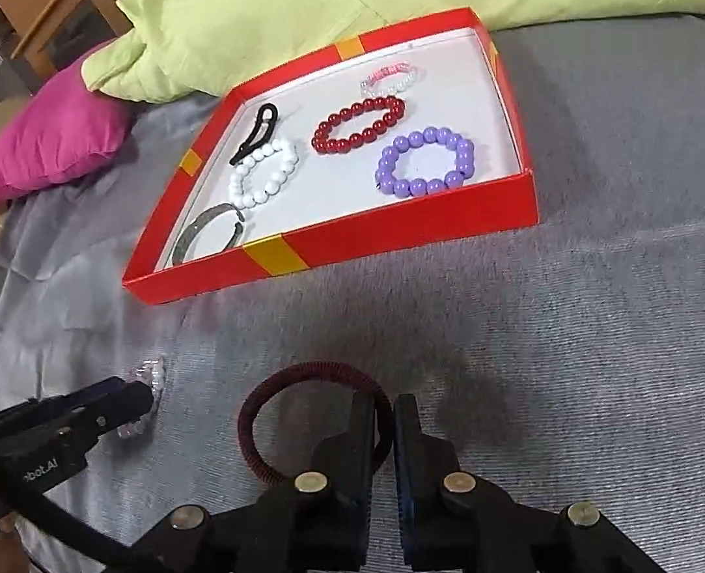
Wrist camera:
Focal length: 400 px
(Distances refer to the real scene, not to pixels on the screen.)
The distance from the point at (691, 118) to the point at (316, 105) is 29 cm.
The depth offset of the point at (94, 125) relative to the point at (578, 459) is 39 cm.
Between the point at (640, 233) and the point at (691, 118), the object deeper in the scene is the point at (691, 118).
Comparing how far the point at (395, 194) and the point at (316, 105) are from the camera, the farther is the point at (316, 105).
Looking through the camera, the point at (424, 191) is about 19 cm away.
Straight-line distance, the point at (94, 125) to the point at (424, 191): 57 cm.
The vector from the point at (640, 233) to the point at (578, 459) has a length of 10 cm.
